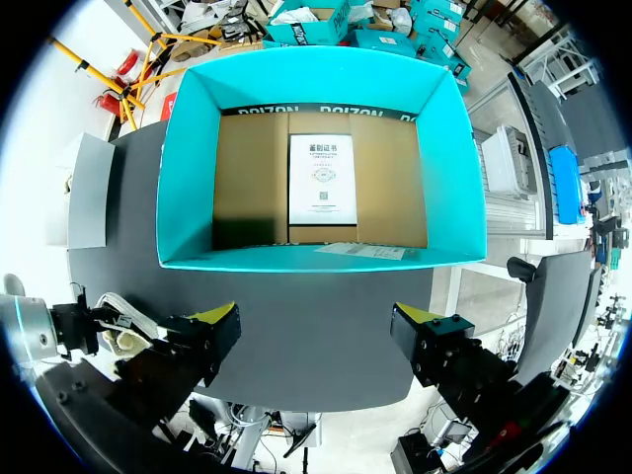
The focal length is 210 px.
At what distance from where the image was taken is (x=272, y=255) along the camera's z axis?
261mm

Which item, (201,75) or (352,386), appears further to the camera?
(352,386)

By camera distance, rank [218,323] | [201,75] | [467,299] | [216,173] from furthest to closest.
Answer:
1. [467,299]
2. [216,173]
3. [201,75]
4. [218,323]

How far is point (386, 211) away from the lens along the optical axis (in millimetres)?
346

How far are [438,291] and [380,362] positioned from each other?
0.732 meters

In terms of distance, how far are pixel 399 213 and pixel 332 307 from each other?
7.97 inches

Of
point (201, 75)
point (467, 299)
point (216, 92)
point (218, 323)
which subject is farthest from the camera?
point (467, 299)

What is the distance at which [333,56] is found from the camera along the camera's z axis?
20.6 centimetres

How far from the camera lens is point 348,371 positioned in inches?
13.91

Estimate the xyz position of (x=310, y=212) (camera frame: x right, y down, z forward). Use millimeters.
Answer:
(-13, -37, 348)

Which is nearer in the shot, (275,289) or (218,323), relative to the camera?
(218,323)

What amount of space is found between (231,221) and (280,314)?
7.33 inches

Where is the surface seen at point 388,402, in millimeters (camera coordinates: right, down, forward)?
(170, 403, 357)

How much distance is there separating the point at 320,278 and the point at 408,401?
157.0cm

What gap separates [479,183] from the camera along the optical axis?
0.199 meters

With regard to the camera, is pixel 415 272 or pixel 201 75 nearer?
pixel 201 75

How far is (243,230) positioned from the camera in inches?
13.57

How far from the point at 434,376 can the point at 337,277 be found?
290mm

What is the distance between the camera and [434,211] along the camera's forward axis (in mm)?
314

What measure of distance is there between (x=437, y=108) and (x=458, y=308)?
0.958m

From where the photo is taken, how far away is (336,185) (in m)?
0.348

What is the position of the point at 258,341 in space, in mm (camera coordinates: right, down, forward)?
(-114, 203, 350)

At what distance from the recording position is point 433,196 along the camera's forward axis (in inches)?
12.45
